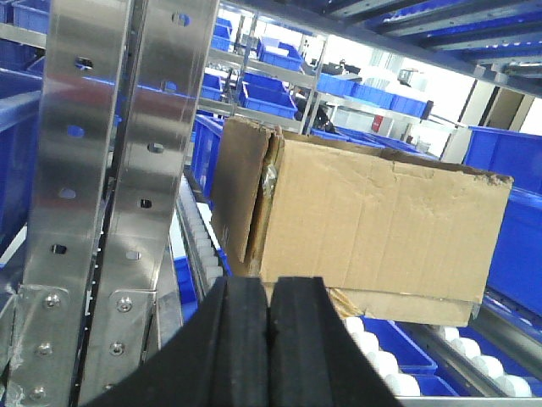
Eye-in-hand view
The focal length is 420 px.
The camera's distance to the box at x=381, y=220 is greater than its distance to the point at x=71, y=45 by 185 mm.
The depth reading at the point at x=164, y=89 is 320 mm.
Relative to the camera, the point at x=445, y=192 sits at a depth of 494 mm.
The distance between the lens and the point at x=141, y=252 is 374 mm.
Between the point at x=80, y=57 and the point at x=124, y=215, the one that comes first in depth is the point at x=80, y=57.
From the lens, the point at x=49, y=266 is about 342 mm away.
